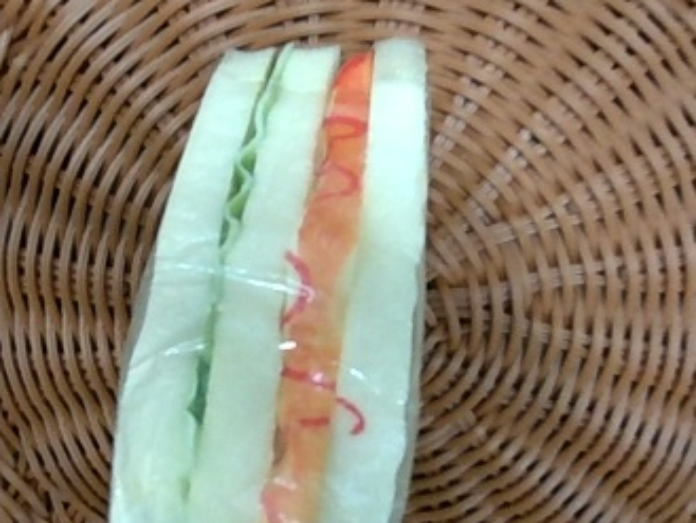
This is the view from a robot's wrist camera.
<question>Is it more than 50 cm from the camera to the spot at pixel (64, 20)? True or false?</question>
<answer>False.</answer>
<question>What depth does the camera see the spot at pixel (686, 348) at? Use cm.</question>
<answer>Roughly 20.7 cm.</answer>
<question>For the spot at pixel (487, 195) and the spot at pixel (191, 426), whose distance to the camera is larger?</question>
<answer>The spot at pixel (487, 195).</answer>
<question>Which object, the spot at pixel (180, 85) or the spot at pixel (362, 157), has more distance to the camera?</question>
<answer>The spot at pixel (180, 85).</answer>
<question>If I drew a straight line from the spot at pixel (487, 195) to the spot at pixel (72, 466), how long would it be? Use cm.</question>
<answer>Roughly 13.7 cm.</answer>
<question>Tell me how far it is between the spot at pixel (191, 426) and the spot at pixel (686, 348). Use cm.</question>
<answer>Roughly 13.3 cm.</answer>
